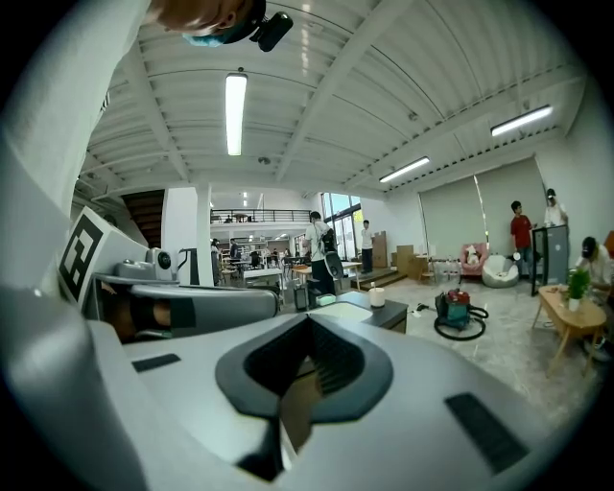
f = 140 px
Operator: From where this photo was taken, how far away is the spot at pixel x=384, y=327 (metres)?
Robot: 0.533 metres
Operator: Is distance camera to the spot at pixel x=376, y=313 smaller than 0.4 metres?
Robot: no
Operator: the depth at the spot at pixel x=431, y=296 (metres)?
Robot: 1.907 metres
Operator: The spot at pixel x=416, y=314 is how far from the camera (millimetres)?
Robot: 1589 millimetres
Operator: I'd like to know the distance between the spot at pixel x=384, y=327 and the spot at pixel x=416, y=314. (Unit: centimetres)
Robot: 167.3 centimetres
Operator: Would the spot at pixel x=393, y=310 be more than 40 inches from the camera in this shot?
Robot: no
